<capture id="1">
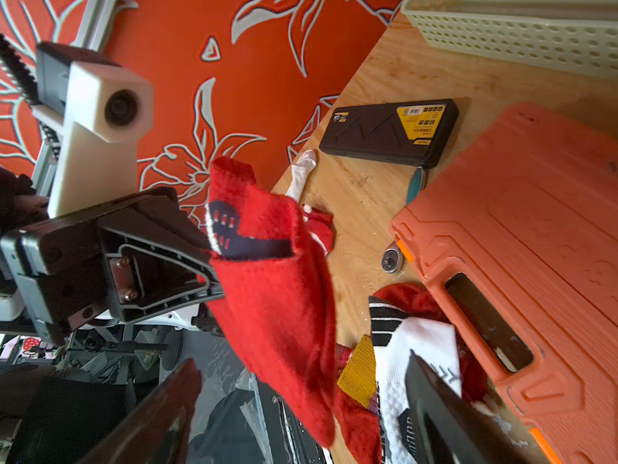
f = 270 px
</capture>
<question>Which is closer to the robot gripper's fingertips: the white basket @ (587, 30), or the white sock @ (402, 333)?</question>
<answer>The white sock</answer>
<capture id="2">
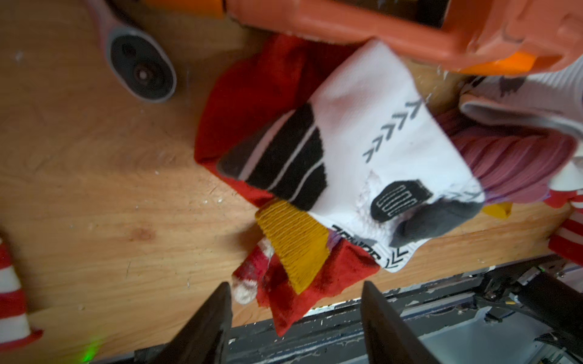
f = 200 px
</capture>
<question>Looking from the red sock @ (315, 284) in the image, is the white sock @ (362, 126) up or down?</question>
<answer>Up</answer>
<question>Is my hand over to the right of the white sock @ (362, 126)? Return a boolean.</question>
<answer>False</answer>
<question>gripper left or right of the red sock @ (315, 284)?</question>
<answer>Left</answer>
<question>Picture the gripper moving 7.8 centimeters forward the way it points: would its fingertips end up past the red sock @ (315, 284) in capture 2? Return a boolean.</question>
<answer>True</answer>
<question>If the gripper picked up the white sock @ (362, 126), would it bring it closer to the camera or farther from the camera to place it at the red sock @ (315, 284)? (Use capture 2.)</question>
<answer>Farther</answer>
